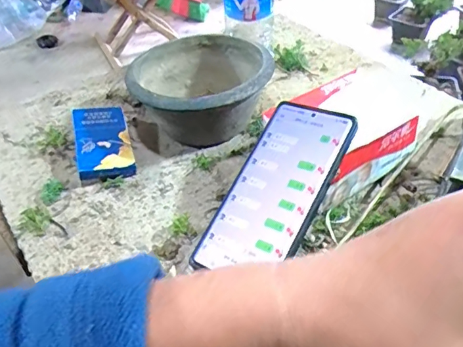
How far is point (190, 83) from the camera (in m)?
0.489
